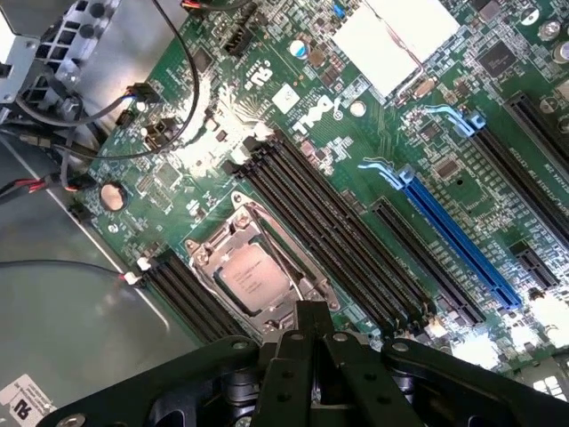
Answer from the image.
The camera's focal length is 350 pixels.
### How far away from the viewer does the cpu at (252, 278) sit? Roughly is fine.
roughly 24 centimetres

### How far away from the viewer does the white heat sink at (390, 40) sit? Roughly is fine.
roughly 17 centimetres

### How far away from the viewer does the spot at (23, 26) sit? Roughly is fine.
roughly 15 centimetres

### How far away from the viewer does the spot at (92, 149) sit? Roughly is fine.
roughly 28 centimetres

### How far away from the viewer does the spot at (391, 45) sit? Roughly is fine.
roughly 17 centimetres

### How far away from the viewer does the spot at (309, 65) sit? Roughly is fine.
roughly 19 centimetres

